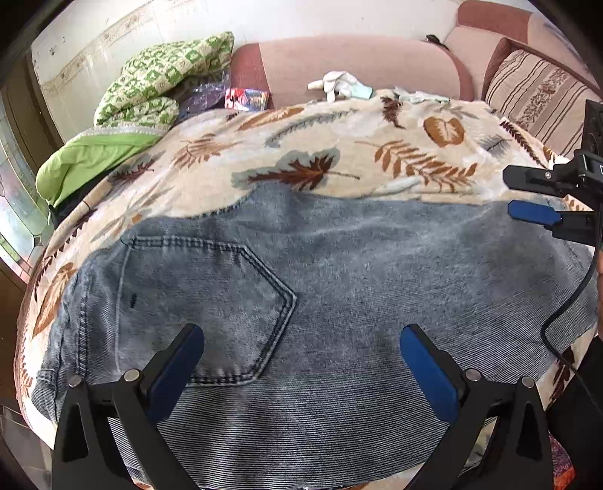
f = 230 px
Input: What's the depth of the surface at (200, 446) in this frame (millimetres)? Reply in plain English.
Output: Roughly 86 mm from the viewpoint.
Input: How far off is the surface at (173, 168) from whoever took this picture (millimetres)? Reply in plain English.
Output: It's roughly 334 mm from the lens.
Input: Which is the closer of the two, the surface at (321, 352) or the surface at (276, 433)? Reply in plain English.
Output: The surface at (276, 433), it seems.
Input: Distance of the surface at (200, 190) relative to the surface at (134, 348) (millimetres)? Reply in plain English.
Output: Around 225 mm, point to point.
